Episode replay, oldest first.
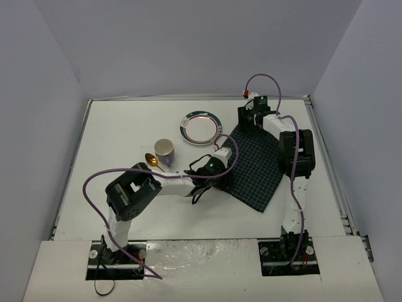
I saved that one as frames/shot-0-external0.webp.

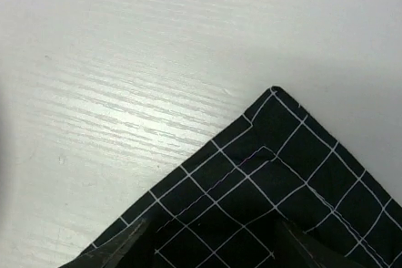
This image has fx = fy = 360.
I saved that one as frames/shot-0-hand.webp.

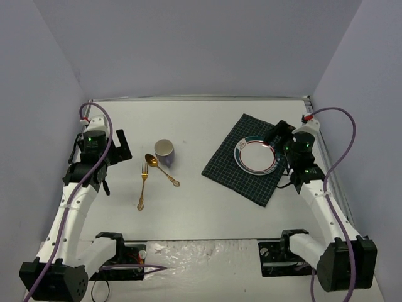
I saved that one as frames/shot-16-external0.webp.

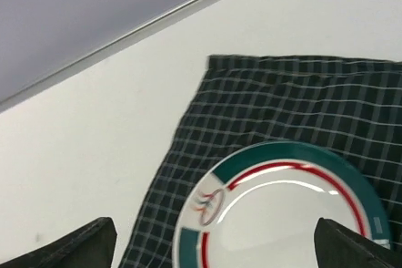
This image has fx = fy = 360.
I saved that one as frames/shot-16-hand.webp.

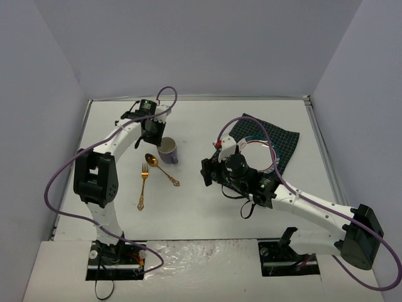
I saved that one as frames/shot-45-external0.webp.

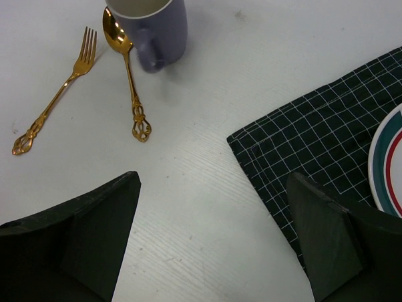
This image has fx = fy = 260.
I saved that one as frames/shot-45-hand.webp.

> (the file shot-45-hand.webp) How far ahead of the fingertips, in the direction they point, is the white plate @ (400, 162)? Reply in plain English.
Something like 3.6 in.
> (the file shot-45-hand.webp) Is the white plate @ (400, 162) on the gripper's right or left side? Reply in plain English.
From what I can see, right.
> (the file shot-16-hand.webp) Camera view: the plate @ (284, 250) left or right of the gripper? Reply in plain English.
That's right.
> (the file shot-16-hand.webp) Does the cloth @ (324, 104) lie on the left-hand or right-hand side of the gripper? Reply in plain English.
Right, as far as I can tell.
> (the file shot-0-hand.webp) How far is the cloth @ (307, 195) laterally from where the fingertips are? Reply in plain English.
Estimate: 1.5 in right.
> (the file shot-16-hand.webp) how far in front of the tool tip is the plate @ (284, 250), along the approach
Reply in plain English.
3.3 in more.
